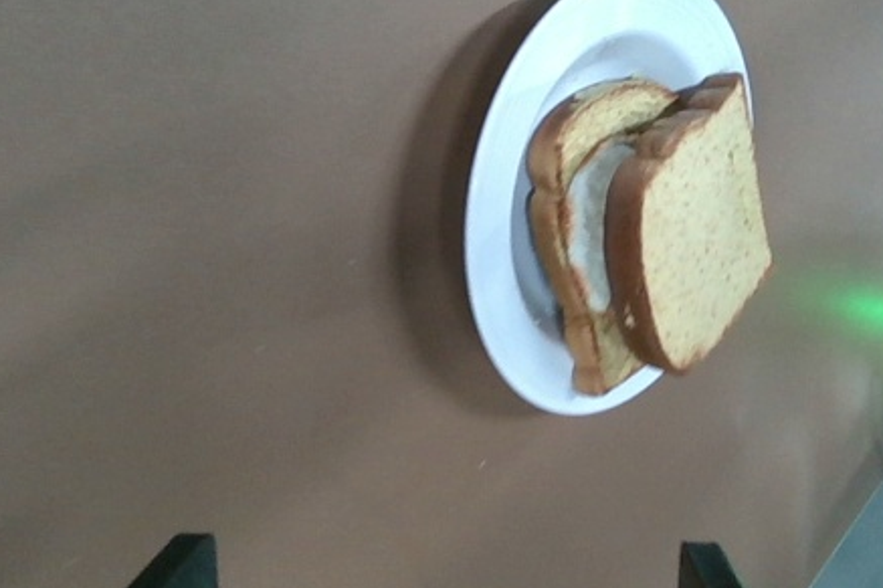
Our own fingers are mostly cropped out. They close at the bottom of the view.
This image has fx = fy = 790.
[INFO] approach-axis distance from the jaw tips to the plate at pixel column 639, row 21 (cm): 21.4
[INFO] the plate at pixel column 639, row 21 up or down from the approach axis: up
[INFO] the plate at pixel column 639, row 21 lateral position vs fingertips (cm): 7.5 to the right
